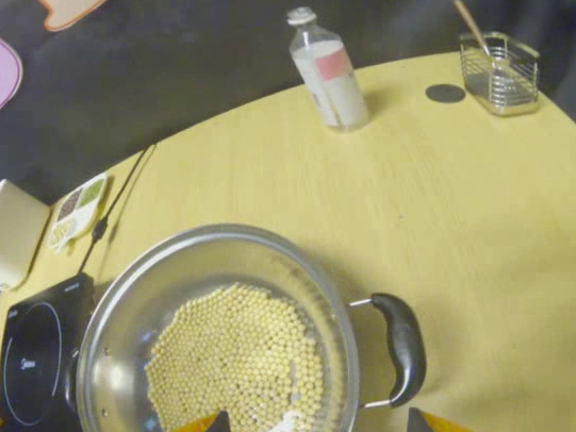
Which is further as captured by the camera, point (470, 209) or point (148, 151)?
point (148, 151)

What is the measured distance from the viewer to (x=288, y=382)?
25.1 centimetres

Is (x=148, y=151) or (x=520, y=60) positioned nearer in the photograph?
(x=520, y=60)

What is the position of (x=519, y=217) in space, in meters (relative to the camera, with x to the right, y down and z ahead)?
(0.210, -0.009, 0.264)

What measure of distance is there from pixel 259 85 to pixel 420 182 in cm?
34.8

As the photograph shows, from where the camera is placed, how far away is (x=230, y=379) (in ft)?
0.89

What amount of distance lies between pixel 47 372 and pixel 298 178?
422 mm

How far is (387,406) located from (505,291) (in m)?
0.14

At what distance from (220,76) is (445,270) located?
47.1cm

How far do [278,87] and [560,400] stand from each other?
0.60m

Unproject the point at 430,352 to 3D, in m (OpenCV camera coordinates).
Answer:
(0.109, 0.115, 0.223)

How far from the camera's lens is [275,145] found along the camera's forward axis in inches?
18.14

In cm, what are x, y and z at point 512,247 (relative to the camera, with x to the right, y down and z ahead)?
(19.3, 2.2, 24.9)

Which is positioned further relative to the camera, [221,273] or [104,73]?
[104,73]

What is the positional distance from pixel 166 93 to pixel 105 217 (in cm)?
25.1

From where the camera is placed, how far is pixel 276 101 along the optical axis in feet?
1.77

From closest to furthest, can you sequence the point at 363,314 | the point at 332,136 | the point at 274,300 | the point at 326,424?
the point at 326,424
the point at 363,314
the point at 274,300
the point at 332,136

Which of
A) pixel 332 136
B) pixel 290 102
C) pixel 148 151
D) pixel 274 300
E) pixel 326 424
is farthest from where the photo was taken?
pixel 148 151

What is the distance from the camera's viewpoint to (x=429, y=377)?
0.690 ft

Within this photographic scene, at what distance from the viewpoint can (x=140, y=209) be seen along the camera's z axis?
50.4cm

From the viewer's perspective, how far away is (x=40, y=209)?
0.65 m

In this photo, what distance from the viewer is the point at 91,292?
38.1cm

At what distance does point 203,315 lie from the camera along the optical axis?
1.073 feet
